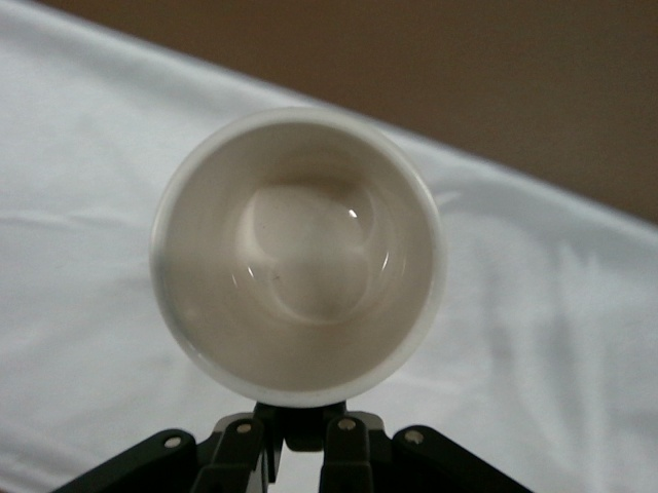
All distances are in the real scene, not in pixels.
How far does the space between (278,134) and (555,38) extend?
0.252 metres

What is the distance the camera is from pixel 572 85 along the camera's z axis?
0.279 meters

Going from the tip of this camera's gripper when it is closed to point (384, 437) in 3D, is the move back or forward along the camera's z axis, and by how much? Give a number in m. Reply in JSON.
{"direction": "back", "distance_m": 0.045}

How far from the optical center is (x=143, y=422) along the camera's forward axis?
0.962 feet

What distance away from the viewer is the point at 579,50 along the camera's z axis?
278 millimetres

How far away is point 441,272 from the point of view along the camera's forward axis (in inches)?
5.01

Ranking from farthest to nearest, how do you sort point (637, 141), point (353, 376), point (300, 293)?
point (637, 141), point (300, 293), point (353, 376)

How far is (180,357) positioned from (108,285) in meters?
0.076

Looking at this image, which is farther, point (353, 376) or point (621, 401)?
point (621, 401)

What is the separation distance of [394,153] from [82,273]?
10.53 inches

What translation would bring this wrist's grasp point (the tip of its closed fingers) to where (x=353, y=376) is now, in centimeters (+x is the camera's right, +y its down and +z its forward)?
(1.8, -1.9, -3.7)

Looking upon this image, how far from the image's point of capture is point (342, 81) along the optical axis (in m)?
0.283

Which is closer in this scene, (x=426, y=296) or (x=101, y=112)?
(x=426, y=296)

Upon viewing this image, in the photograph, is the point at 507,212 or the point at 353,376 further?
the point at 507,212

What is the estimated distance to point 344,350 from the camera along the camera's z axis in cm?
15.3

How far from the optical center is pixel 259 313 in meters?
0.178

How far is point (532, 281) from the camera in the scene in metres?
0.281

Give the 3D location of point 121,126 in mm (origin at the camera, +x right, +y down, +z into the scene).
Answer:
(-153, -88, 288)

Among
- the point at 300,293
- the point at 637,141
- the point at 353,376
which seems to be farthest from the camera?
the point at 637,141

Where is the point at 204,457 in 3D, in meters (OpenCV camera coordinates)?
(-0.035, 0.058, 0.109)

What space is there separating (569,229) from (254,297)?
0.742 ft

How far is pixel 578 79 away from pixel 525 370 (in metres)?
0.210

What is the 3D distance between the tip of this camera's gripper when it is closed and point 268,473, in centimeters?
4.2

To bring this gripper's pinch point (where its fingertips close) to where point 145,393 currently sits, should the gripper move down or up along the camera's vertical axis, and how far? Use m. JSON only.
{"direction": "down", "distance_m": 0.049}

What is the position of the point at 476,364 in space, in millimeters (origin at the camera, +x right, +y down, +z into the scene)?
(104, 83, 285)

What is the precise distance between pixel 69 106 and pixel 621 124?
397 millimetres

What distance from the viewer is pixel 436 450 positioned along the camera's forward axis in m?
0.103
